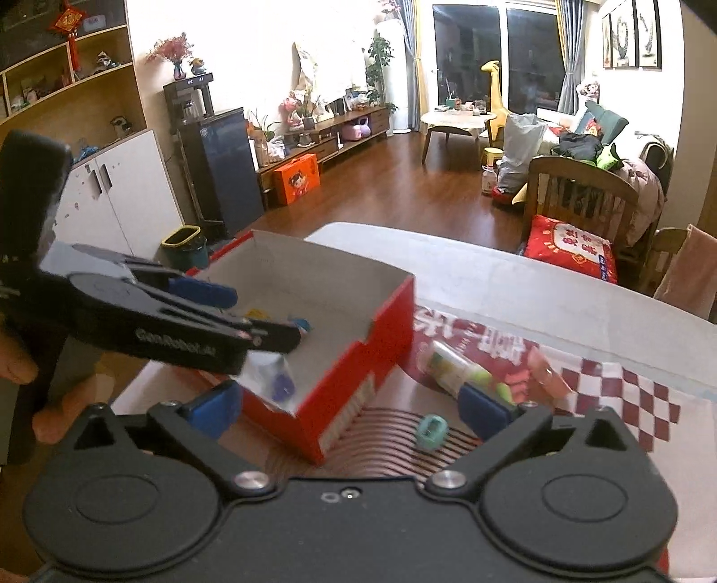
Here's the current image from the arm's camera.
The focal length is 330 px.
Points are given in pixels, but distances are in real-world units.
spatial distance the spot at pixel (346, 41) to the spot at pixel (422, 444) = 4.3m
depth reading for the spot at pixel (407, 152) = 3.6m
camera depth of the spot at pixel (491, 354) = 0.4m
the spot at pixel (491, 354) → the spot at pixel (278, 187) length = 2.6m
depth of the spot at pixel (422, 444) = 0.3m
